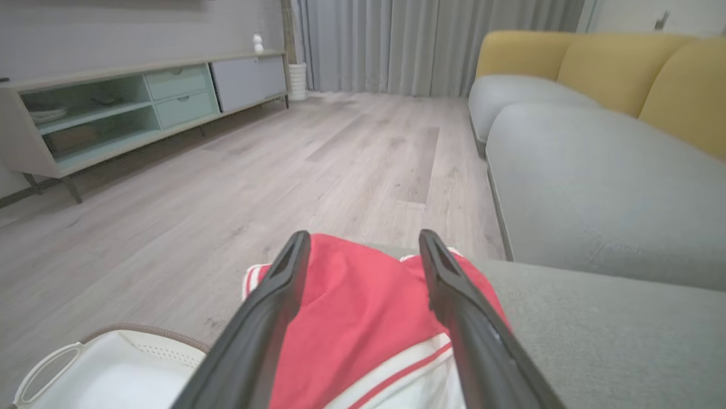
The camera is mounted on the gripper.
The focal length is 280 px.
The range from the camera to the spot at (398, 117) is 2476 millimetres.
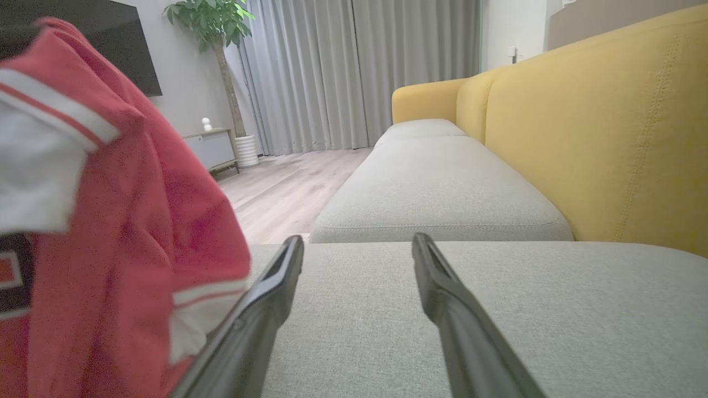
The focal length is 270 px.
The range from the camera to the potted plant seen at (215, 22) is 2819 millimetres.
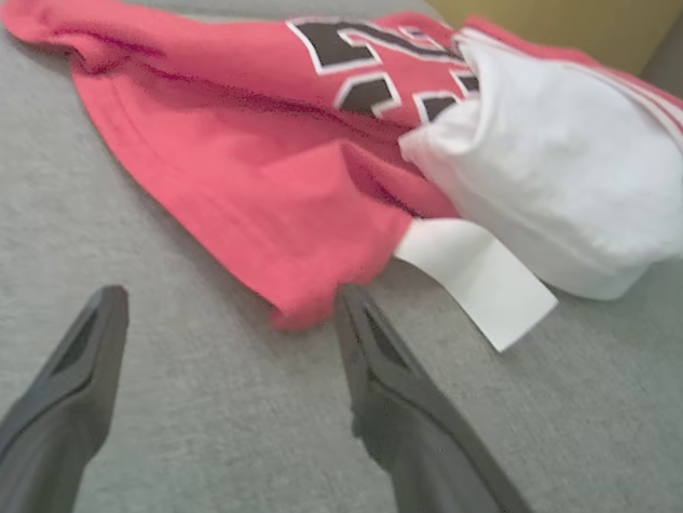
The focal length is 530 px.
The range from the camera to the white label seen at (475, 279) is 205 millimetres.
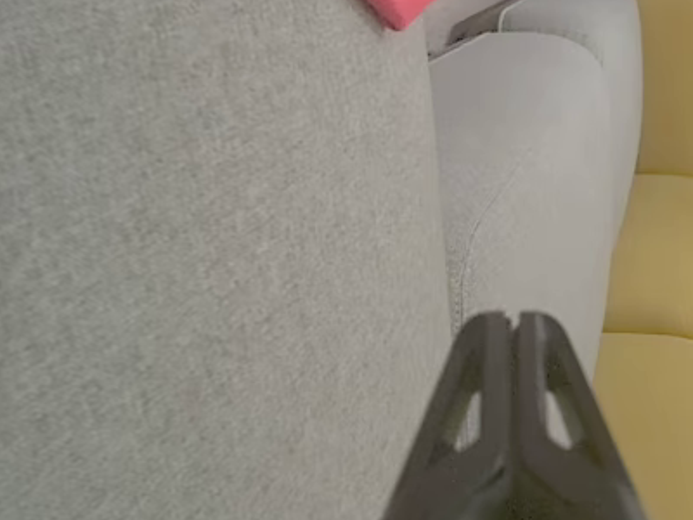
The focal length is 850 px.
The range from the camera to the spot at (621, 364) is 1615 millimetres.
